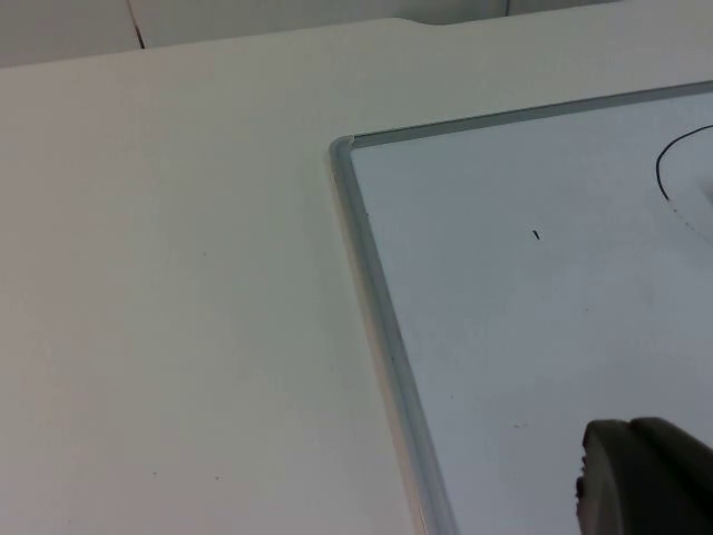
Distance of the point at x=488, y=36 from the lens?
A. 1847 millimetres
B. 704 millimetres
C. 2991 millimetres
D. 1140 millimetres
B
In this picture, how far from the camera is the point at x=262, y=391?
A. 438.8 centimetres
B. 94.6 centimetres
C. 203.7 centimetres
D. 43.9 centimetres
D
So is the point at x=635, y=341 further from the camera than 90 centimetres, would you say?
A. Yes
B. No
B
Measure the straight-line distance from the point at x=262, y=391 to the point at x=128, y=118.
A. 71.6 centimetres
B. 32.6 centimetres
B
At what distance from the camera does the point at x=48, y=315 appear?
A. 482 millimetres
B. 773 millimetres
A
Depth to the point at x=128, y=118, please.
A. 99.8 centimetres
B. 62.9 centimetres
B
